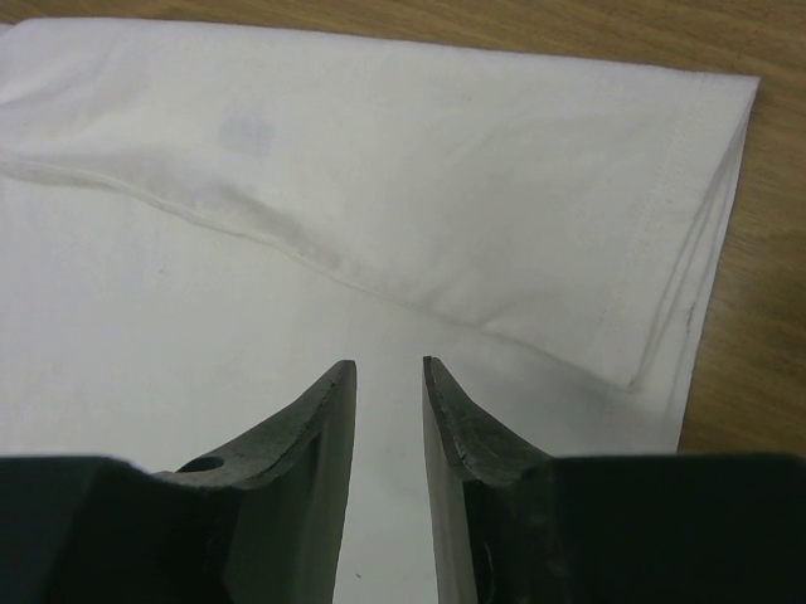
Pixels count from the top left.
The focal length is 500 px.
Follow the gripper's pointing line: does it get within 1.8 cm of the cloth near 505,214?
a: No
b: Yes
a: No
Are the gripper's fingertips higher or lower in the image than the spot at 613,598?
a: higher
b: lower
a: higher
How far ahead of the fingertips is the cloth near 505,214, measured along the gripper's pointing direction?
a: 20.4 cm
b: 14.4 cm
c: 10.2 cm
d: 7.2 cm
d: 7.2 cm
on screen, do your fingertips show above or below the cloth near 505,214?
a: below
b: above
a: below
